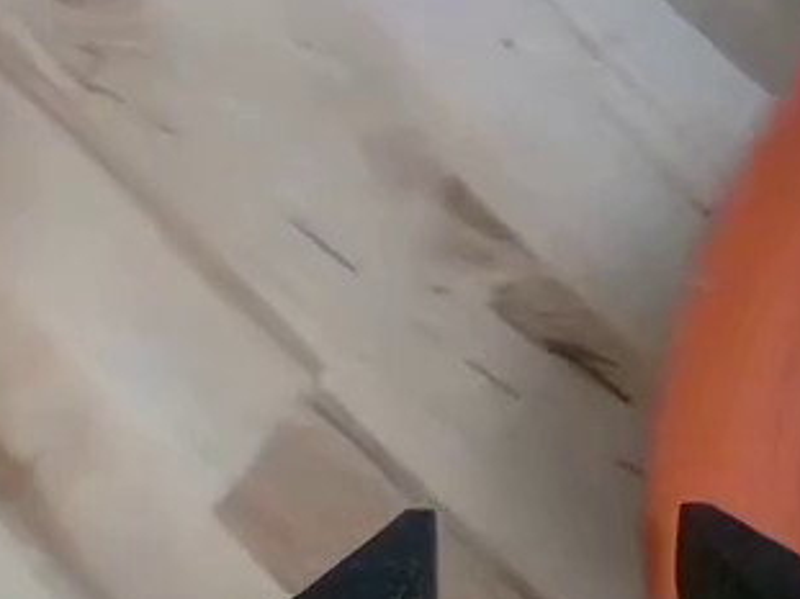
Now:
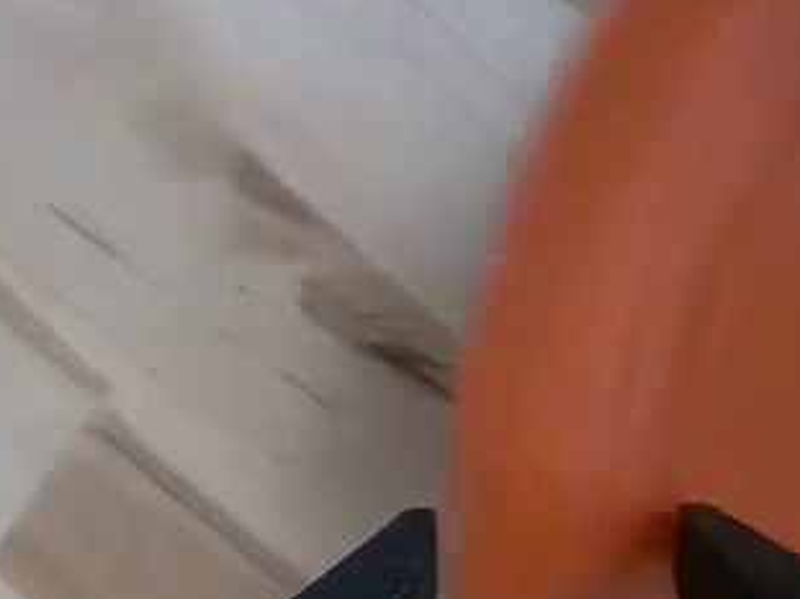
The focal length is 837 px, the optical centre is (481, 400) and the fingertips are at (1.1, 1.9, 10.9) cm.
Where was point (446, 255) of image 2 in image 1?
[618, 271]
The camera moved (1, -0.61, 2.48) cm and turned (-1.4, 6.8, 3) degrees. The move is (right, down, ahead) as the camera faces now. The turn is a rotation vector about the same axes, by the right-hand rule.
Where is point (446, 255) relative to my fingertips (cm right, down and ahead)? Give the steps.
Match in image 1: (618, 271)
Lens distortion: small
With the camera's turn undone = (618, 271) rotated by (1.4, -6.8, -3) degrees = (510, 247)
Disparity in x = 510 - 446 = 64 px
Pixels from centre = 510 - 481 = 29 px
Depth = (focal length * move right - pixels from centre * move ahead) / disparity = (837 * 1 - 29 * 2.48) / 64 = (837 - 71.92) / 64 = 765.08 / 64 = 12.0 cm
Right of the camera = (x - centre x) * depth / focal length = (446 - 481) * 12.0 / 837 = -0.5 cm
Down from the camera = (y - centre y) * depth / focal length = (255 - 400) * 12.0 / 837 = -2.1 cm
Offset = (right, down, depth) - fingertips = (-0.5, -2.1, 12.0) - (1.1, 1.9, 10.9) = (-1.6, -4.0, 1.1) cm
Between the fingers? no
